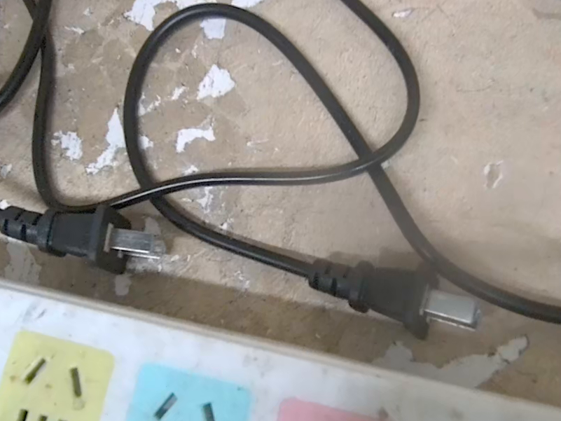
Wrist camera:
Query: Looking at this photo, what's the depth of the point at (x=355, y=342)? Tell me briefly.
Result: 0.155 metres, roughly.
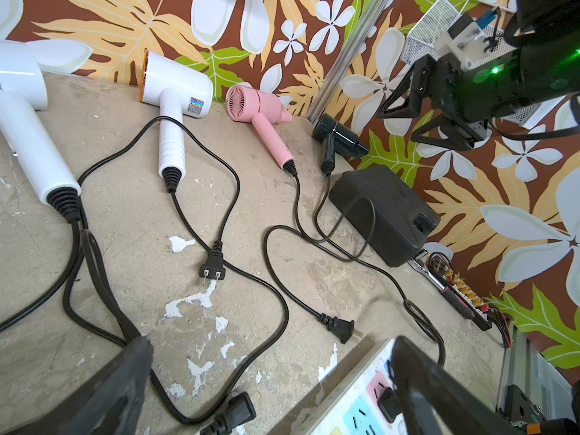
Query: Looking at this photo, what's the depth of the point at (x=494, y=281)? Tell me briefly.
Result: 0.596 metres, roughly.
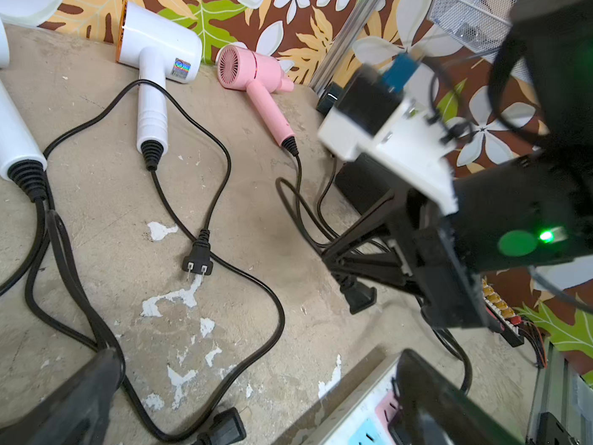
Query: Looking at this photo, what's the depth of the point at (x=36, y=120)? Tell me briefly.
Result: 0.252 metres, roughly.
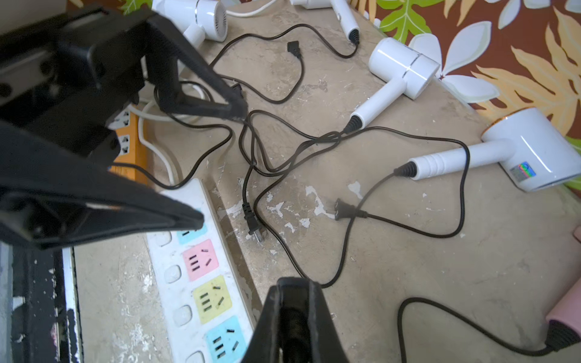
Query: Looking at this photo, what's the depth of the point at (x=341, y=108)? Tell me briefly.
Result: 0.398 metres, roughly.
